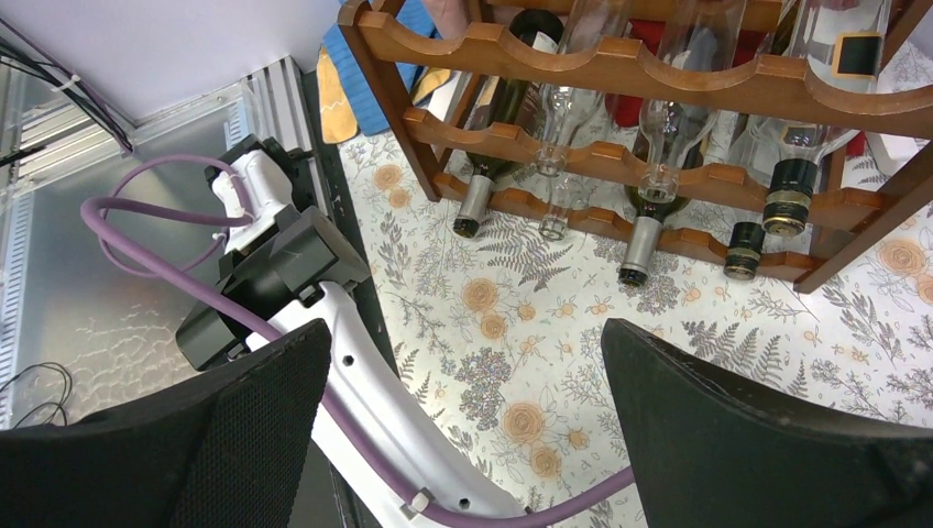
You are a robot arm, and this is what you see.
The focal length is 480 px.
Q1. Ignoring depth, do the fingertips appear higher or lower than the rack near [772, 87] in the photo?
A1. lower

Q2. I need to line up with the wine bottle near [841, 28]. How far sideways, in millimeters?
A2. right by 291 millimeters

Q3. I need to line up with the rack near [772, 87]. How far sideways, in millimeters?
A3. right by 184 millimeters

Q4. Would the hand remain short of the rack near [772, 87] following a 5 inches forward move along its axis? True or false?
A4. true

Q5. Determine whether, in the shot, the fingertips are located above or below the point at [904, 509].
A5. above

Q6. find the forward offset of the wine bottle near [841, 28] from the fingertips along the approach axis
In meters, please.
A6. 0.301 meters

